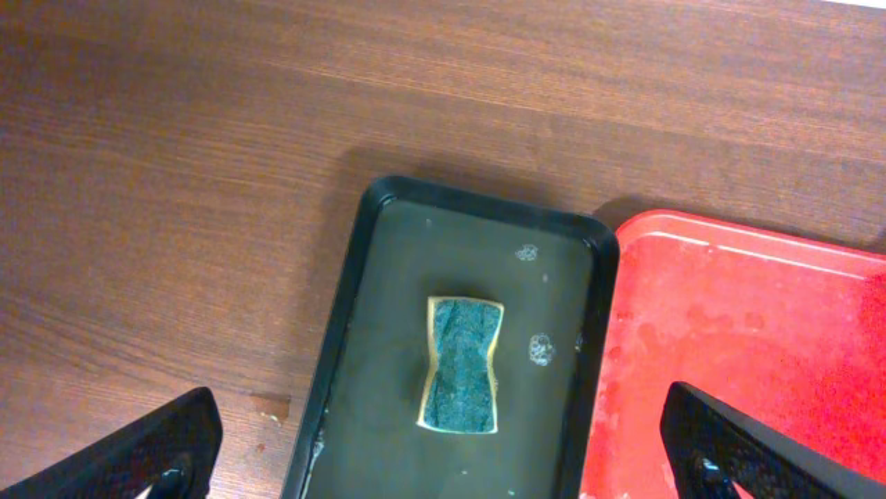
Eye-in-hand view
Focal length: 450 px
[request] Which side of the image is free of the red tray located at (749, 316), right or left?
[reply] Left
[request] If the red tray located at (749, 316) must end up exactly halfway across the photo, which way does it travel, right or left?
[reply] Left
